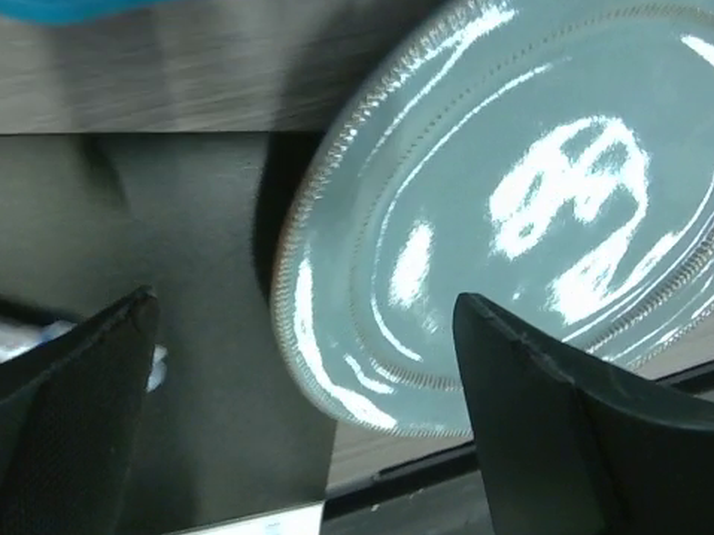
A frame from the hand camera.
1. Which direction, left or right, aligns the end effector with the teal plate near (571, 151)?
right
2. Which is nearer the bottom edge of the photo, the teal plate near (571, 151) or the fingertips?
the fingertips
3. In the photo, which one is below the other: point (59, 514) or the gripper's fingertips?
point (59, 514)
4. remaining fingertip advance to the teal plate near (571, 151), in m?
approx. 0.062 m
